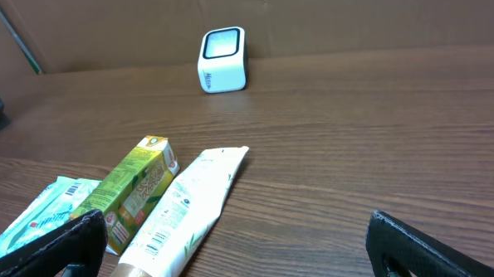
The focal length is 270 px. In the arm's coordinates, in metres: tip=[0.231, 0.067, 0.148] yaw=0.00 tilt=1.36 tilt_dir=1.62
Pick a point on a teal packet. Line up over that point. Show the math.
Teal packet: pixel (44, 216)
Spot straight below the gripper: below the image
Gap right in the image ~ -0.261 m
Gap up in the image ~ 0.133 m
Image right, in the arm's axes = (cos(yaw), sin(yaw)) = (cos(0.00), sin(0.00)) = (1.000, 0.000)
Image up, in the arm's axes = (-sin(yaw), cos(yaw)) = (0.000, 1.000)
Move = gap right * image right + gap up * image up = -0.261 * (1.000, 0.000) + 0.133 * (0.000, 1.000) = (-0.261, 0.133) m
Target = tip + move = (0.231, 0.067) + (-0.261, 0.133) = (-0.030, 0.200) m
Distance to move = sqrt((-0.261)**2 + 0.133**2) = 0.293 m
Already lined up (within 0.02 m)? 0.293 >= 0.02, so no
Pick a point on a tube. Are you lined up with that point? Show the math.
Tube: pixel (184, 215)
Spot straight below the gripper: below the image
Gap right in the image ~ -0.080 m
Gap up in the image ~ 0.108 m
Image right, in the arm's axes = (cos(yaw), sin(yaw)) = (cos(0.00), sin(0.00)) = (1.000, 0.000)
Image up, in the arm's axes = (-sin(yaw), cos(yaw)) = (0.000, 1.000)
Move = gap right * image right + gap up * image up = -0.080 * (1.000, 0.000) + 0.108 * (0.000, 1.000) = (-0.080, 0.108) m
Target = tip + move = (0.231, 0.067) + (-0.080, 0.108) = (0.151, 0.175) m
Distance to move = sqrt((-0.080)**2 + 0.108**2) = 0.134 m
Lined up (within 0.02 m)? 0.134 >= 0.02, so no
